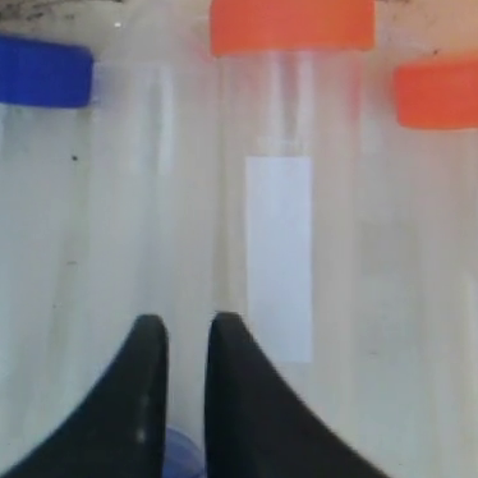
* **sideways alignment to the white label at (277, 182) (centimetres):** right: 2
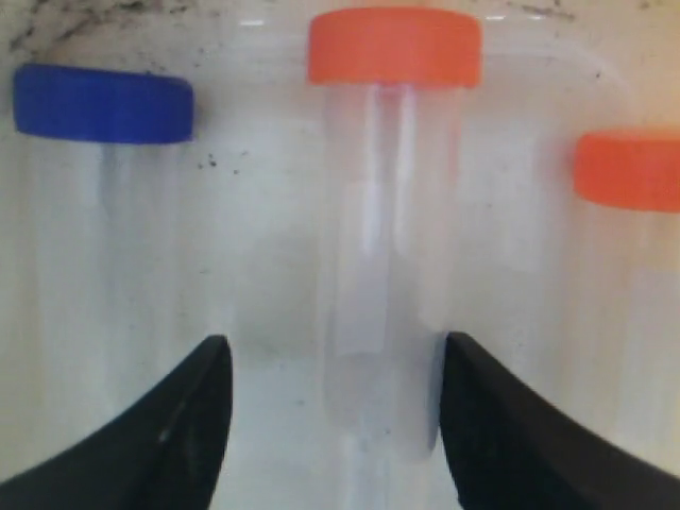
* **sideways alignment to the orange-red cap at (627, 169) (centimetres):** right: 6
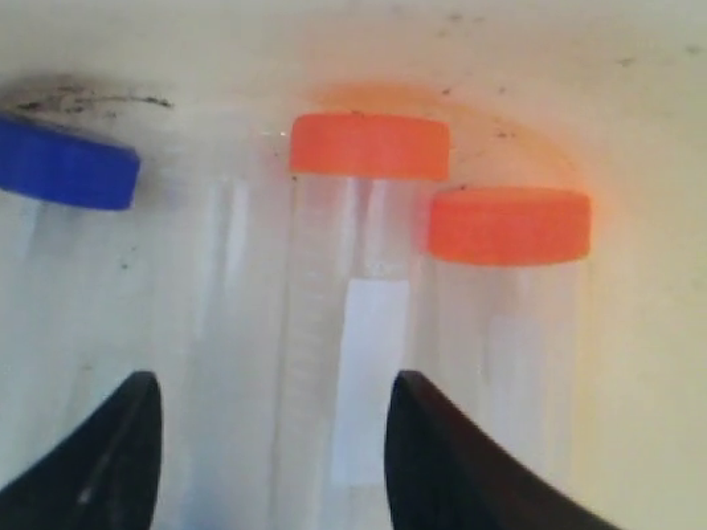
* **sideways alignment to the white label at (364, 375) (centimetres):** right: 2
